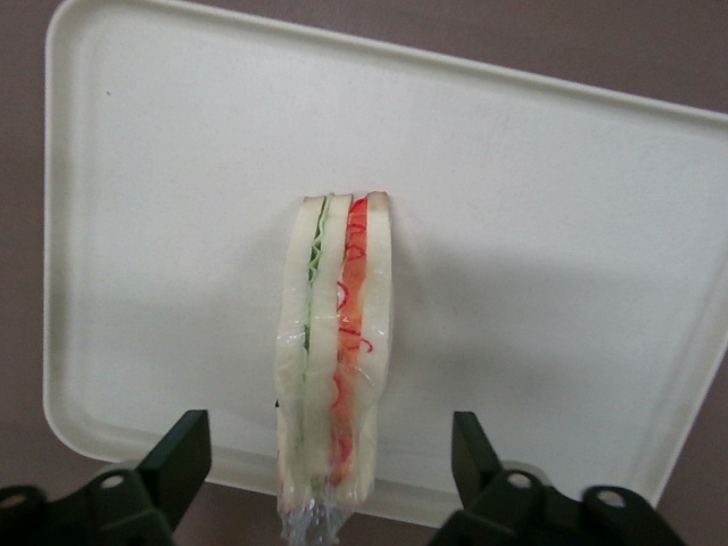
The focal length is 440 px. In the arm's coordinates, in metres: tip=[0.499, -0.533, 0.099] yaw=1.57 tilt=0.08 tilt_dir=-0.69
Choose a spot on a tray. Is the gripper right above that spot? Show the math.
Tray: pixel (560, 216)
Spot straight below the gripper: (336, 410)
Offset right in the image ≈ 0.112 m
Offset up in the image ≈ 0.067 m
Image right, in the arm's axes = (cos(yaw), sin(yaw)) = (cos(1.57), sin(1.57)) = (0.001, 1.000)
Image up, in the arm's axes = (-sin(yaw), cos(yaw)) = (-1.000, 0.001)
Move = offset right · image right + offset up · image up = 0.112 · (0.001, 1.000) + 0.067 · (-1.000, 0.001) = (-0.067, 0.112) m
New position = tip + move = (0.499, -0.533) + (-0.067, 0.112) = (0.432, -0.421) m
Length of the move = √((-0.067)² + 0.112²) = 0.131 m
Lined up (within 0.02 m)? 0.131 ≥ 0.02, so no
